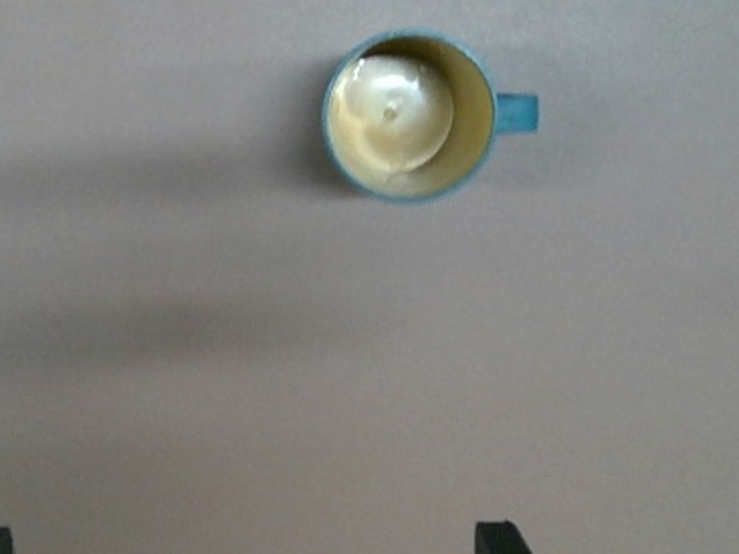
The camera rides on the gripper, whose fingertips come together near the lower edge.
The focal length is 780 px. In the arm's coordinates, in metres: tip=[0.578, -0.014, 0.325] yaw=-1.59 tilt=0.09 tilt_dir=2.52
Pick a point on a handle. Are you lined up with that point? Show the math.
Handle: at (517, 110)
Where the gripper would land: (304, 246)
Offset right in the picture ≈ 0.119 m
Offset up in the picture ≈ 0.080 m
Picture right, in the arm's axes = (cos(yaw), sin(yaw)) = (cos(-1.59), sin(-1.59)) = (-0.019, -1.000)
Picture up, in the arm's axes = (-sin(yaw), cos(yaw)) = (1.000, -0.019)
Move = offset right × picture right + offset up × picture up = 0.119 × (-0.019, -1.000) + 0.080 × (1.000, -0.019) = (0.078, -0.121) m
Target = tip + move = (0.578, -0.014) + (0.078, -0.121) = (0.656, -0.135) m
Distance to move = √(0.078² + (-0.121)²) = 0.144 m
Lined up (within 0.02 m)? 0.144 ≥ 0.02, so no
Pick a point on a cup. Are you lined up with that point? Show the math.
Cup: at (412, 110)
Where the gripper would land: (304, 246)
Offset right in the picture ≈ 0.065 m
Offset up in the picture ≈ 0.081 m
Picture right, in the arm's axes = (cos(yaw), sin(yaw)) = (cos(-1.59), sin(-1.59)) = (-0.019, -1.000)
Picture up, in the arm's axes = (-sin(yaw), cos(yaw)) = (1.000, -0.019)
Move = offset right × picture right + offset up × picture up = 0.065 × (-0.019, -1.000) + 0.081 × (1.000, -0.019) = (0.080, -0.067) m
Target = tip + move = (0.578, -0.014) + (0.080, -0.067) = (0.658, -0.081) m
Distance to move = √(0.080² + (-0.067)²) = 0.104 m
Lined up (within 0.02 m)? 0.104 ≥ 0.02, so no
